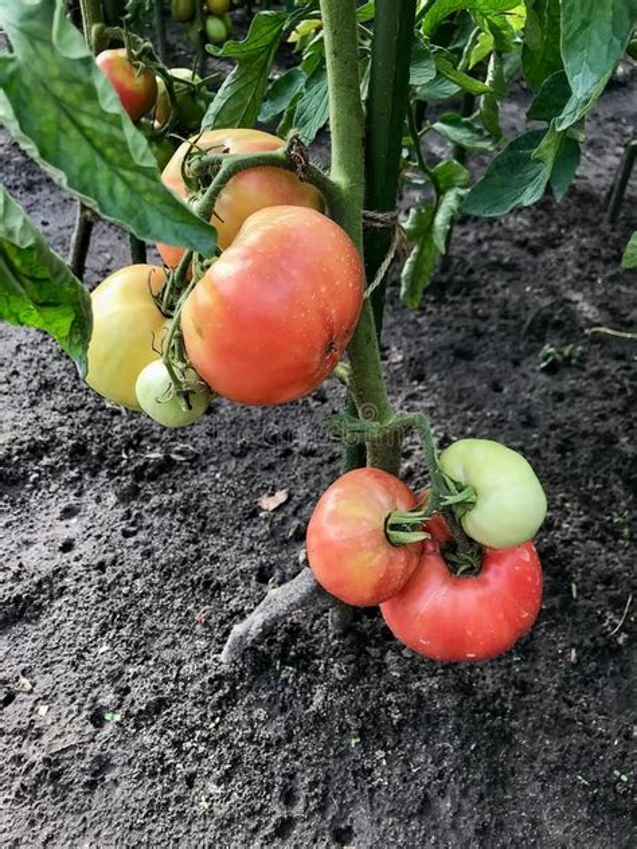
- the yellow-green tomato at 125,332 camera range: 27.3 inches
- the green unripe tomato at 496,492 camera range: 27.9 inches
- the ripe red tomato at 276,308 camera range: 24.1 inches
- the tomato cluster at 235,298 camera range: 23.9 inches
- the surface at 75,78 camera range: 21.3 inches
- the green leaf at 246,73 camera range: 30.7 inches
